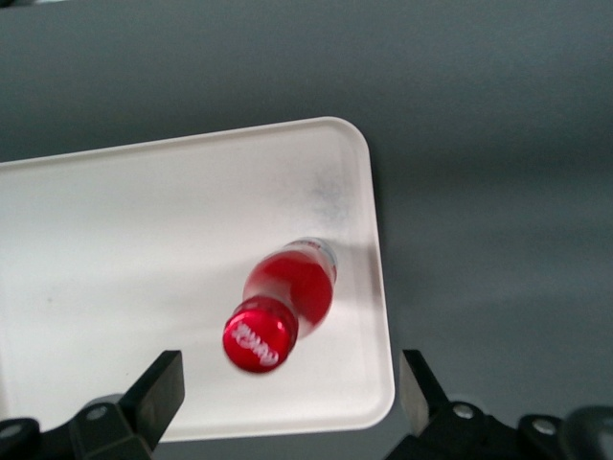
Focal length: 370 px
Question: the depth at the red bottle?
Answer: About 17 cm

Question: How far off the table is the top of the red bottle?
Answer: About 19 cm

